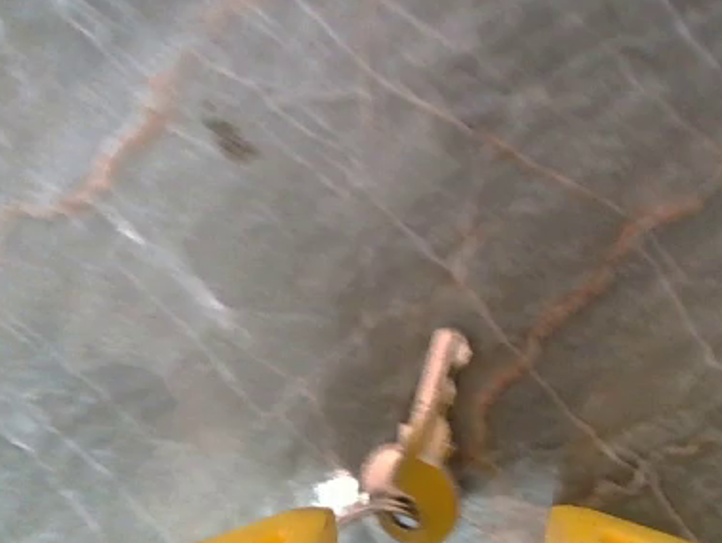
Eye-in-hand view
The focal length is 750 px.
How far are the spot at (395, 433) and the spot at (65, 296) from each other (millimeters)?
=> 50 mm
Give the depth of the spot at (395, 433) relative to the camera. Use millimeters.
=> 97 mm
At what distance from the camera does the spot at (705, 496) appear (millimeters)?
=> 85 mm
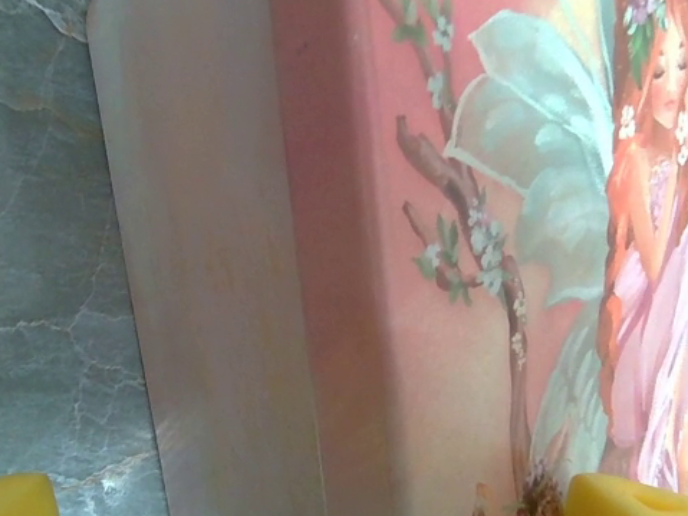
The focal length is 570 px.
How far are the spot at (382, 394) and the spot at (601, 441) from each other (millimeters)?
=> 55 mm
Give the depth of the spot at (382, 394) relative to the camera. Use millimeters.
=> 64 mm
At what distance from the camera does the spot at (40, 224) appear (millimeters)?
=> 114 mm
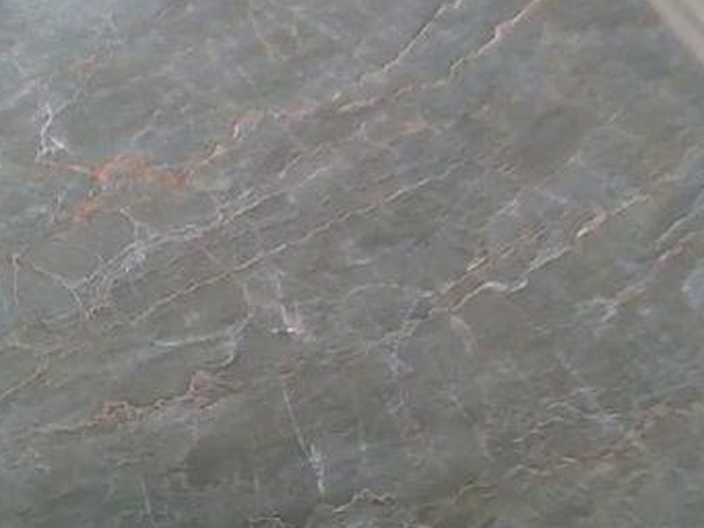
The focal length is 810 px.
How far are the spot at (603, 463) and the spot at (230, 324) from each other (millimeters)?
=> 102 mm
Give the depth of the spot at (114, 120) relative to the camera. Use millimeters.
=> 262 mm
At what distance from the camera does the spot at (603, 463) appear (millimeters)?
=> 198 mm
